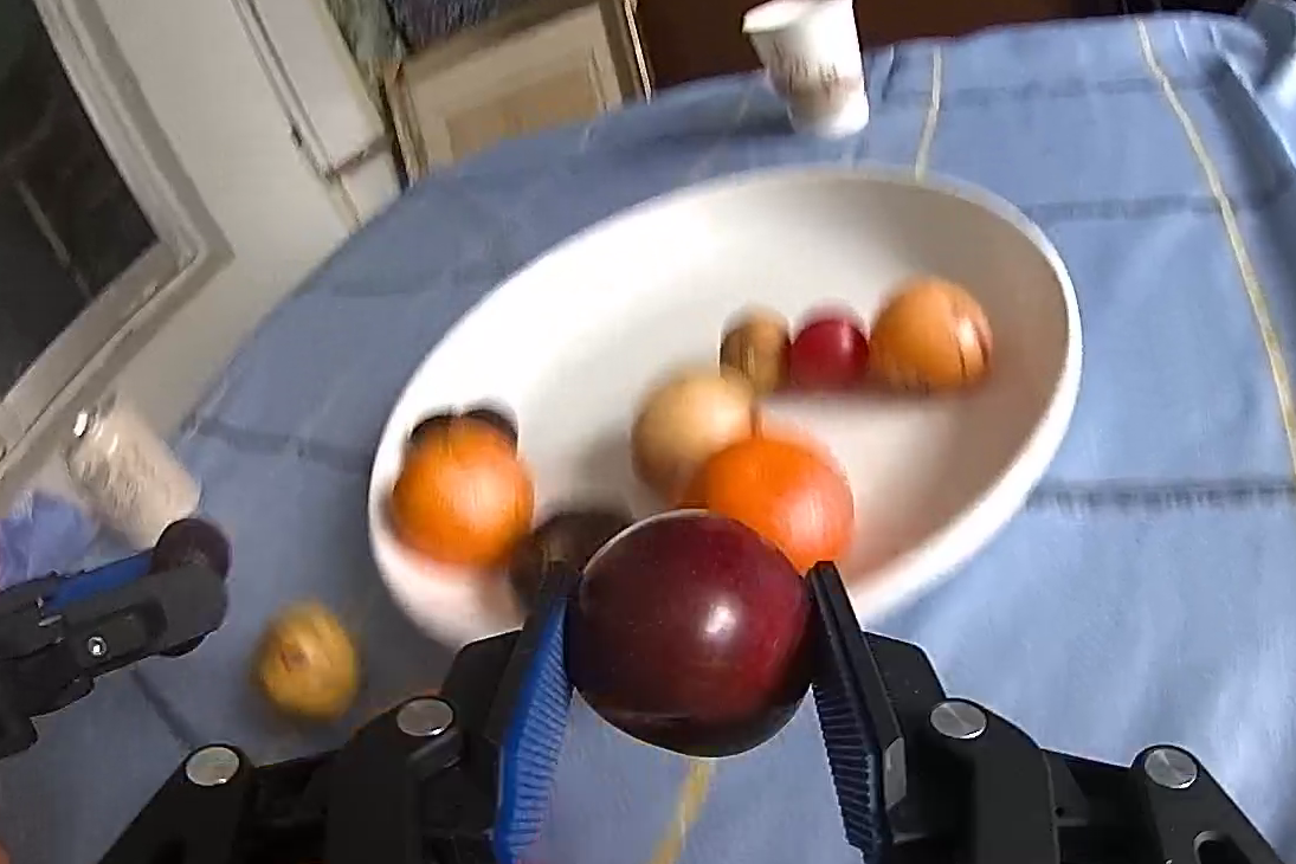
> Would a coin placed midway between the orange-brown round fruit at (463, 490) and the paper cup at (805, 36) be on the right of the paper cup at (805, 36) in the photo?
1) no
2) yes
1) no
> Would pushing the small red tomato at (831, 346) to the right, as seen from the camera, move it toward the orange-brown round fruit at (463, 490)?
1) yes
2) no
2) no
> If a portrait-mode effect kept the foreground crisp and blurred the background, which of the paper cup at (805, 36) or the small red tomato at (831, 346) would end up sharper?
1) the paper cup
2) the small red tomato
2) the small red tomato
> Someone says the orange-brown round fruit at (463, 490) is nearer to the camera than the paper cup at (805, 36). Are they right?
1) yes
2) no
1) yes
